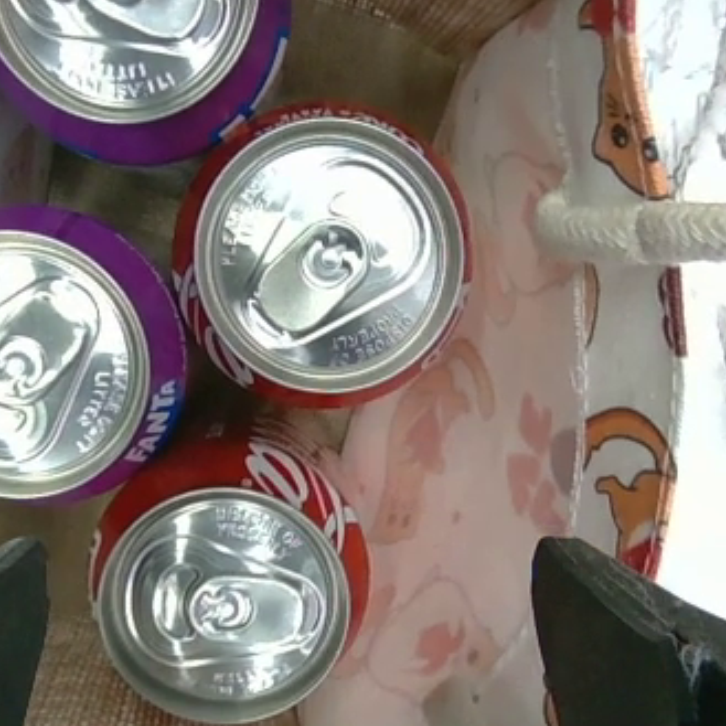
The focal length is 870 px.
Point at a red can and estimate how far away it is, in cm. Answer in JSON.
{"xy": [323, 263], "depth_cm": 17.1}
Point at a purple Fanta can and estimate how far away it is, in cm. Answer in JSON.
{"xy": [133, 23], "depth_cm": 16.1}
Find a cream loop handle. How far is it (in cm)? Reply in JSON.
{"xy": [652, 241], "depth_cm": 14.1}
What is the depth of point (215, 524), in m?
0.182
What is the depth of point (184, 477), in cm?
18.5
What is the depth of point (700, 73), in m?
0.282
